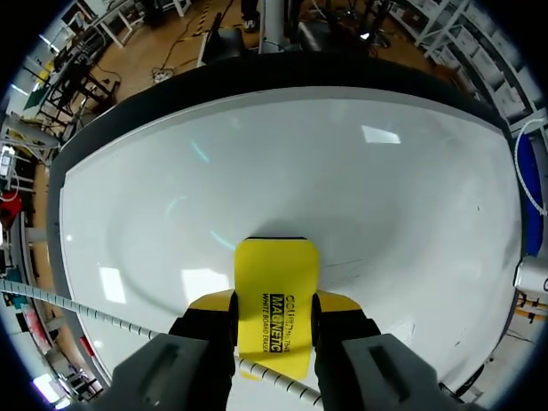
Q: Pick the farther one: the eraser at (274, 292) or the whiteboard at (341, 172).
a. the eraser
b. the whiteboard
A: b
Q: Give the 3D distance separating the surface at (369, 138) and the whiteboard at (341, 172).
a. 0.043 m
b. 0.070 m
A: a
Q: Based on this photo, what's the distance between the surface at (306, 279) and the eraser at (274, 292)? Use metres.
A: 0.019 m
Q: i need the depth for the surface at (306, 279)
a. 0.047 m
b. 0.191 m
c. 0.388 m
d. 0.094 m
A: d
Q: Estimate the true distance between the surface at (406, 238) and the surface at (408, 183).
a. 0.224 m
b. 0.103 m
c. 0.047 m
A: c
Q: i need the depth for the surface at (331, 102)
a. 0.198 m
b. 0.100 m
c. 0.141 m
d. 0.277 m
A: c
